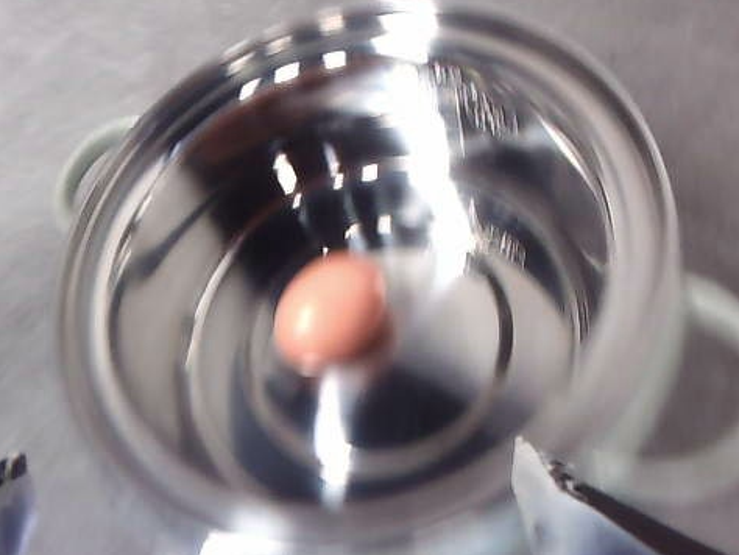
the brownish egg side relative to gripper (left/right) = right
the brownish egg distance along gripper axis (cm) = 18
